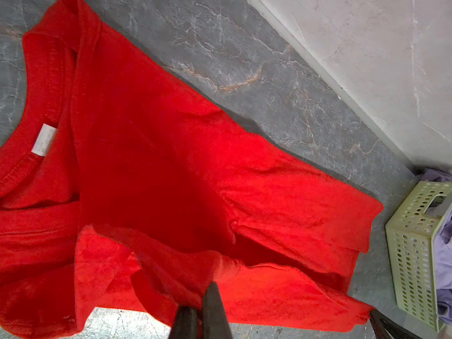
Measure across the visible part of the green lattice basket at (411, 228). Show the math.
Real size ~ 32.2 cm
Edge pixels: (407, 312), (432, 181)
Size in pixels = sqrt((432 - 407)**2 + (312 - 181)**2) = 133 px
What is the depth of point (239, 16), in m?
0.278
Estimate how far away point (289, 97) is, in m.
0.332
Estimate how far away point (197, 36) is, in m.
0.255
